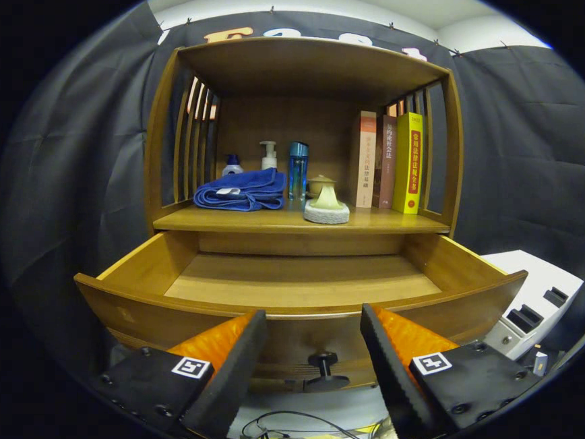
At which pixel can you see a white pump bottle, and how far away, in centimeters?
[269,154], 60.6 centimeters

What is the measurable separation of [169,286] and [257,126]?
548 mm

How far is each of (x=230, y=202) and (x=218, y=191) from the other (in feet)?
0.112

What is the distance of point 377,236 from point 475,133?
1.128m

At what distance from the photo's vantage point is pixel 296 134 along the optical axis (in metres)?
0.623

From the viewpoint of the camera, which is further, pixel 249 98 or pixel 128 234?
pixel 128 234

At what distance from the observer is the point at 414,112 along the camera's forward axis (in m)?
0.427

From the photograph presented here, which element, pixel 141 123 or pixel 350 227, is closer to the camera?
pixel 350 227

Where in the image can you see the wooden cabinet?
[303, 141]

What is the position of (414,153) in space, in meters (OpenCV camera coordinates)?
(0.273, -0.175, 0.426)

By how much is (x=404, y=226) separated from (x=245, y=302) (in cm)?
29.6

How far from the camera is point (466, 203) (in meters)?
0.927

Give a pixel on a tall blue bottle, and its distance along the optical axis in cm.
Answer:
(297,168), 59.8 cm

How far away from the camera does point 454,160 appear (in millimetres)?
316

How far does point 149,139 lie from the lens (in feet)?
0.918

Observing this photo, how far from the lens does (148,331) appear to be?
0.152 meters

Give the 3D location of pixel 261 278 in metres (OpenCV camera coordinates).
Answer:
(-0.058, 0.122, 0.388)

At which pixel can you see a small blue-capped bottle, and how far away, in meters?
[232,166], 0.600 meters

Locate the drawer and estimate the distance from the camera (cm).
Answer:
(303, 288), 35.7 cm

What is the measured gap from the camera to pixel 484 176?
0.894m

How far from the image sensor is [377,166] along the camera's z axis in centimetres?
51.6

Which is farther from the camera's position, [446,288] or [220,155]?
[220,155]
